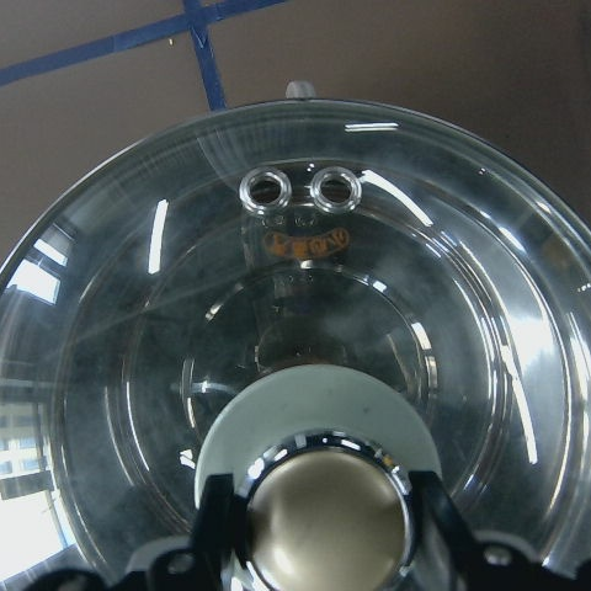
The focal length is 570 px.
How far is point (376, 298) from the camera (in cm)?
25.4
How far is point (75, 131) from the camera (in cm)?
33.5
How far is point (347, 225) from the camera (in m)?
0.238
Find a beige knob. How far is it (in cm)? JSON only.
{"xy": [328, 520], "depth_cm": 14.0}
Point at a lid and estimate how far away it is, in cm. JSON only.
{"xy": [262, 239], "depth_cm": 24.2}
